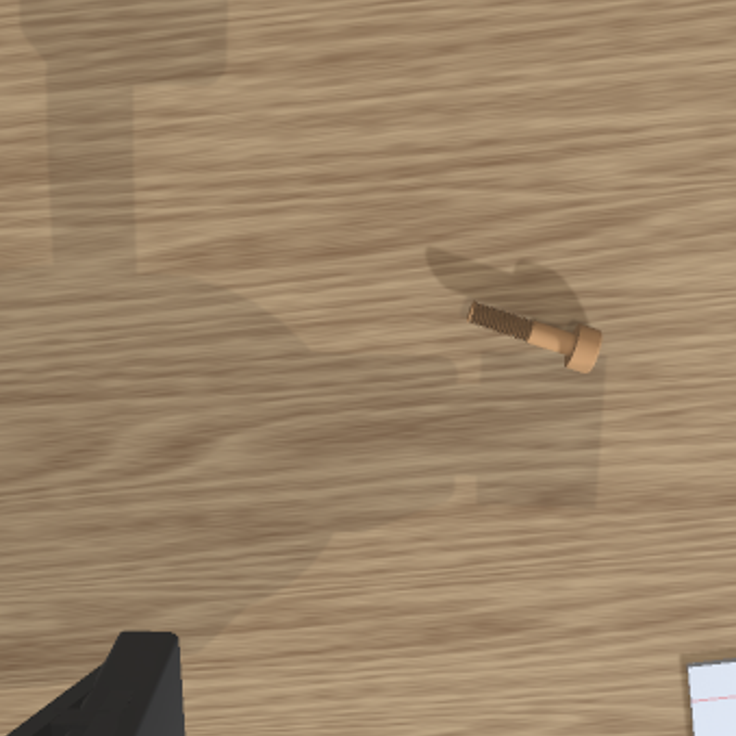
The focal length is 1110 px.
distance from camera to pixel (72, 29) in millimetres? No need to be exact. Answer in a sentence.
In camera coordinates, pixel (72, 29) has a depth of 223 mm.
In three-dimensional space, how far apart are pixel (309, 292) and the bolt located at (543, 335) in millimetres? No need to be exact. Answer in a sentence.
Measured point to point, pixel (309, 292) and the bolt located at (543, 335) are 50 mm apart.
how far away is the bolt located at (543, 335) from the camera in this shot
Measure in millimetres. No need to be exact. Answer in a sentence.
In camera coordinates, the bolt located at (543, 335) has a depth of 226 mm.
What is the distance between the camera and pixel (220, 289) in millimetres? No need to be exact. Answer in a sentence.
Relative to the camera, pixel (220, 289) sits at a depth of 237 mm.
